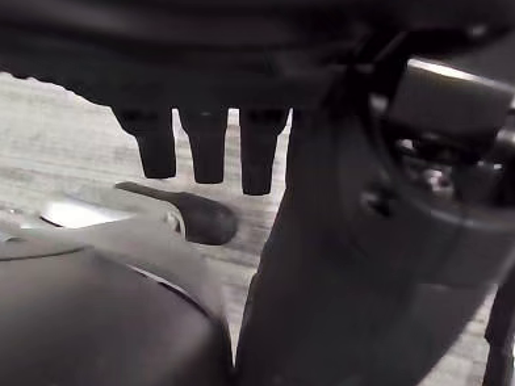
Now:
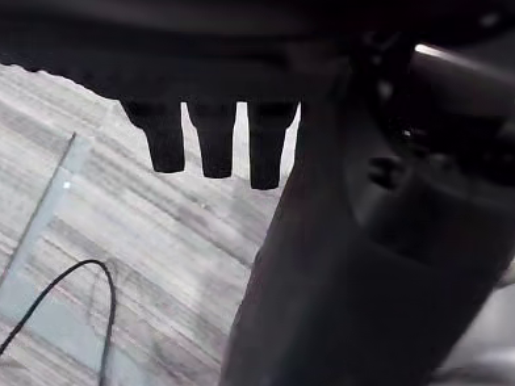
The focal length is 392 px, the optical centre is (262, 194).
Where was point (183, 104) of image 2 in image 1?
on the gripper
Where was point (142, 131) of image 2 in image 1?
moved
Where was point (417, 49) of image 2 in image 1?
on the gripper
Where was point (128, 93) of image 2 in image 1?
on the gripper
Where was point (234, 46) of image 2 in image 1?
on the gripper
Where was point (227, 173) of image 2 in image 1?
on the gripper
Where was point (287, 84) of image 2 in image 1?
on the gripper
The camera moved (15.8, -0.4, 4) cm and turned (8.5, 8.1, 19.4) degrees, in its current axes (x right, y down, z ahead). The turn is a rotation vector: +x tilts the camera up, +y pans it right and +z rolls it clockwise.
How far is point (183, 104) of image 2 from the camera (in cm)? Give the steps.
Same point in image 1: it moves with the camera, so can't triangulate
Estimated depth ≈ 6.0 cm
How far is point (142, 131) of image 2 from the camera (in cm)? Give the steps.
Same point in image 1: it moved, so can't triangulate
Estimated depth ≈ 5.3 cm
